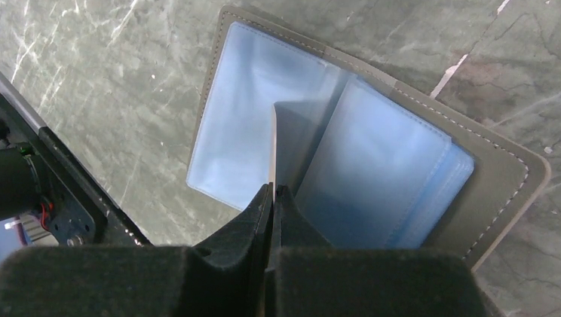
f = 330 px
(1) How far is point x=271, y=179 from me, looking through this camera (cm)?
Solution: 15.1 cm.
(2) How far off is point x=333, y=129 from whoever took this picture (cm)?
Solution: 14.1 cm.
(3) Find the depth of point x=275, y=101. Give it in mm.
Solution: 159 mm.
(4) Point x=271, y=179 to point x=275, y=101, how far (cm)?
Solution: 3.8 cm.
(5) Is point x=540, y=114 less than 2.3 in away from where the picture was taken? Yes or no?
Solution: No.
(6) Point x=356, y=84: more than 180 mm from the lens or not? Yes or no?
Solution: No.
